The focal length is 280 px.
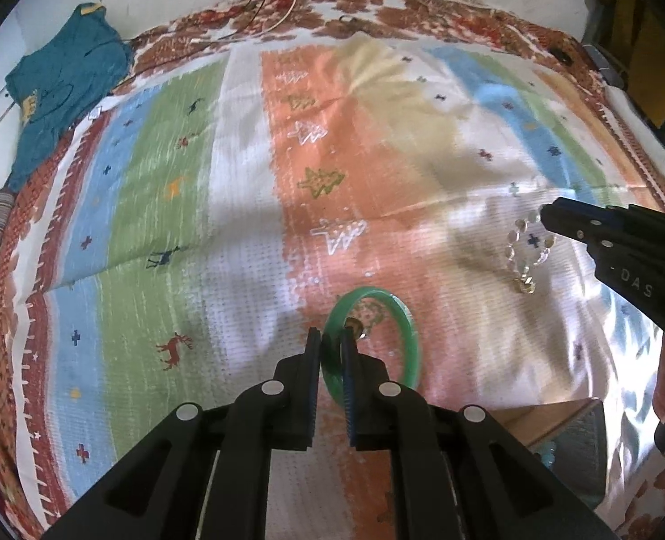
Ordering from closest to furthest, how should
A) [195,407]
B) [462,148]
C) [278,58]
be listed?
[195,407]
[462,148]
[278,58]

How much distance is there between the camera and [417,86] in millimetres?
311

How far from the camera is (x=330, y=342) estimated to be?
118 millimetres

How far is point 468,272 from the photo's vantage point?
206 mm

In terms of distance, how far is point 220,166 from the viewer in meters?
0.246

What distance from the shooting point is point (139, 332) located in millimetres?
179

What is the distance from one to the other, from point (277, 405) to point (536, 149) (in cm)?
41.0

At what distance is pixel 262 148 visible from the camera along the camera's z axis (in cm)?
25.6

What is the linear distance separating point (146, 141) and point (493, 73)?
61.4cm

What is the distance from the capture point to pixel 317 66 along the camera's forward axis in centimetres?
32.9

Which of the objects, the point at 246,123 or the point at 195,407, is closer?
the point at 195,407

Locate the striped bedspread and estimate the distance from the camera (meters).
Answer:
(245, 226), 0.217 meters

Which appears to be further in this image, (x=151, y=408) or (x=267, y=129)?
(x=267, y=129)

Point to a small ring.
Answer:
[355,326]

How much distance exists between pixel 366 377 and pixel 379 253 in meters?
0.136

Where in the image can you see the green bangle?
(408, 333)

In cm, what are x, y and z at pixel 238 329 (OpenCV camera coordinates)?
(-6.6, 4.2, 18.2)

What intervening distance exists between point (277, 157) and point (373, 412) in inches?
9.69

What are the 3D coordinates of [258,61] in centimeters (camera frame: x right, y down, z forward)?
(-12.0, -34.2, 34.3)

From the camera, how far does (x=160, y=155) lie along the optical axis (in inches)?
10.19
